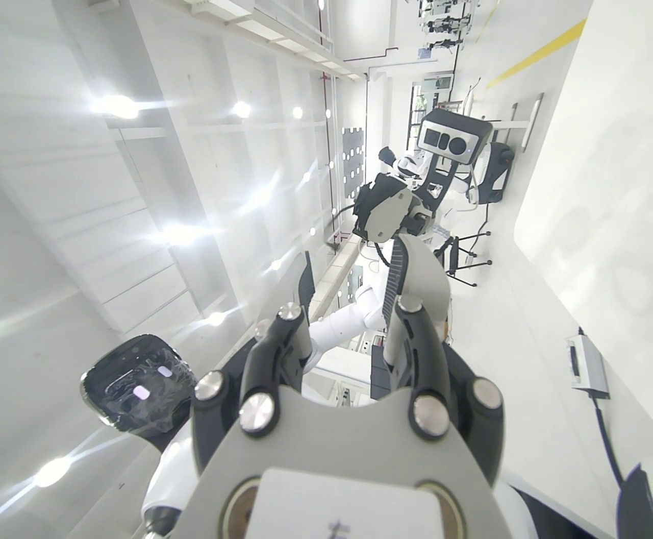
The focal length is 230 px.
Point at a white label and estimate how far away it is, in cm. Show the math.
Position in the image: (296, 504)
Opposite edges: (255, 503), (438, 503)
Size in pixels = 438 - 255 = 183 px
Physical size: about 4.2 cm
Distance from the camera = focal length * physical size / size in pixels = 230 * 4.2 / 183 = 5.3 cm
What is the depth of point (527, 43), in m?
2.431
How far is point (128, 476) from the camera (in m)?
3.354
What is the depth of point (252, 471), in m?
0.058
